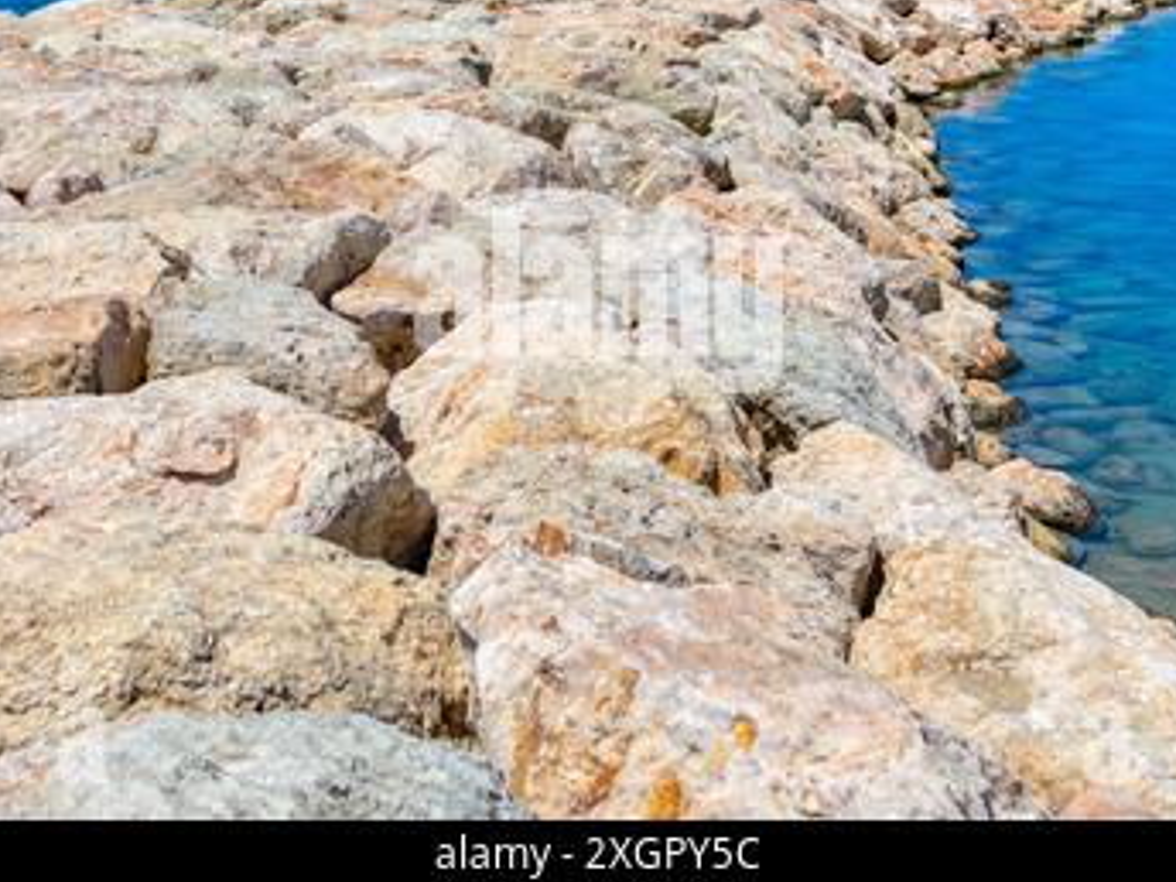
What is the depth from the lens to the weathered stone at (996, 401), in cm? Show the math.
Edge pixels: (966, 403), (1022, 403)
Real size parallel to the image plane ≈ 32.7 cm
Size in the image = 1022 − 966 = 56 px
Focal length ≈ 1680 px
Distance = focal length × real size / size in the image = 1680 × 32.7 / 56 = 981.0 cm
